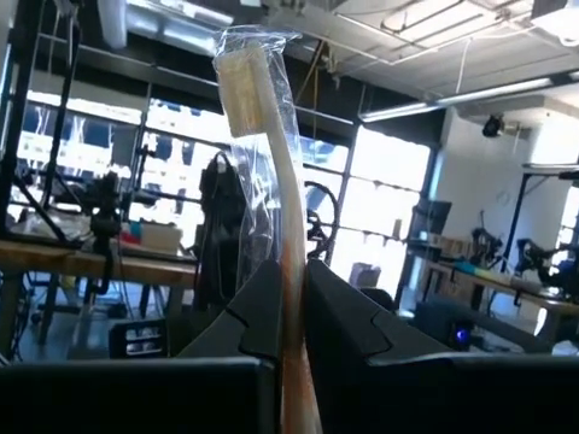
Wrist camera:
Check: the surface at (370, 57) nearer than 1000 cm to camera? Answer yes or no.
Yes.
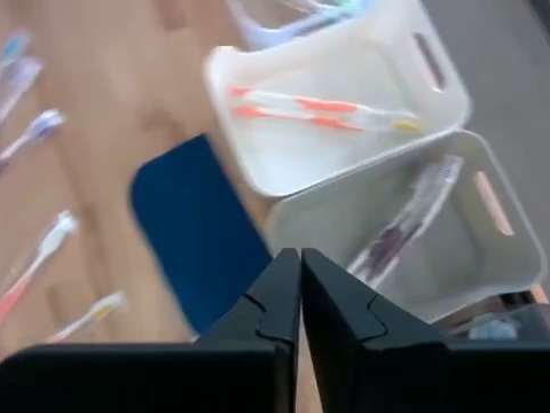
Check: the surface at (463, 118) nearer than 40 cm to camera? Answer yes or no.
Yes.
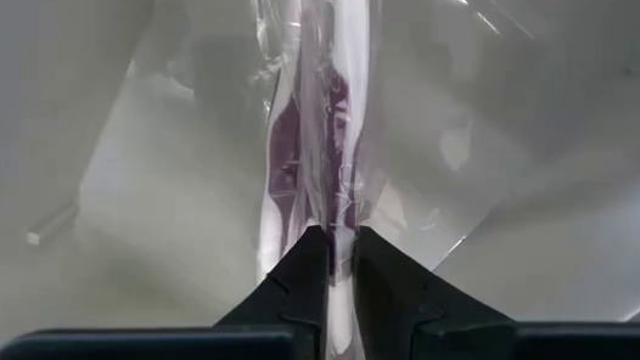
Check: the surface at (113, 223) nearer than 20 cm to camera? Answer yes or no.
Yes.
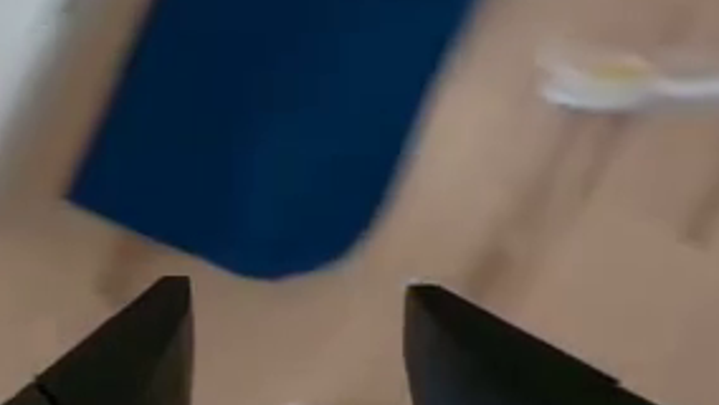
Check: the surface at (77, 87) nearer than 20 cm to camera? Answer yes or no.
No.
